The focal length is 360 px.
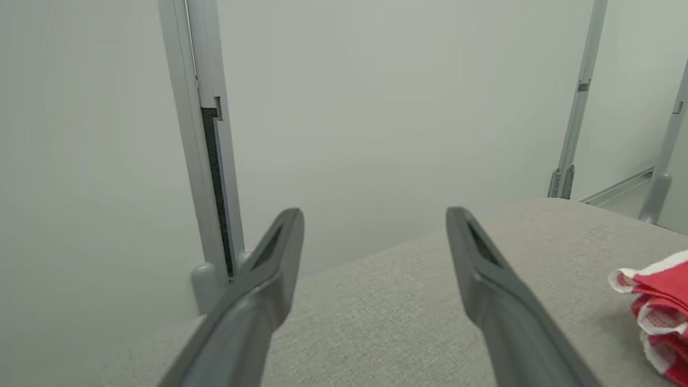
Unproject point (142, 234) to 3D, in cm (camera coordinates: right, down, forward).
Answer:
(-29.2, 6.1, 55.7)

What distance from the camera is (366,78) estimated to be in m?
0.648

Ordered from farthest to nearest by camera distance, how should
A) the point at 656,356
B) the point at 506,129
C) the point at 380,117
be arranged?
the point at 506,129 > the point at 380,117 > the point at 656,356

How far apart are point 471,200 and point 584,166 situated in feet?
1.747

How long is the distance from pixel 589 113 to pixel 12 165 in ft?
4.309

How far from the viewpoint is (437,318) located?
0.950 feet

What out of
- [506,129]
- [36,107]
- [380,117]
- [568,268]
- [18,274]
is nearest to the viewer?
[568,268]

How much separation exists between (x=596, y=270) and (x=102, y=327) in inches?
26.46

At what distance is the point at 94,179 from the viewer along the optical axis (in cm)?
50.4

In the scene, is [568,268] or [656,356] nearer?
[656,356]

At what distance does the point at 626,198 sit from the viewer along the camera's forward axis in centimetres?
137.2

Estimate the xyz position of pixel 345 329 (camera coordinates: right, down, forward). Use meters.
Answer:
(0.002, 0.108, 0.287)

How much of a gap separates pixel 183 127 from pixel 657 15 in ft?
4.684

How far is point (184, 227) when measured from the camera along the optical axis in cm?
58.6

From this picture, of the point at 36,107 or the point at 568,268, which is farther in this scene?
the point at 36,107

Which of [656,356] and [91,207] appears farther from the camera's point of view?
[91,207]

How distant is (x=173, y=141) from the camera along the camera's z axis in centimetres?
53.7

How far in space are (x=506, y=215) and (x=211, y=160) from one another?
1.486 feet

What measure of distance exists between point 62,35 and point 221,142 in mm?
219

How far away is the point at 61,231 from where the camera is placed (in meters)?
0.504

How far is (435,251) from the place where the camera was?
405mm

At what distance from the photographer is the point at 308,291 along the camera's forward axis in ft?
1.137

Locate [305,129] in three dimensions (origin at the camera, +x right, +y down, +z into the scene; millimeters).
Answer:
(-63, -109, 624)
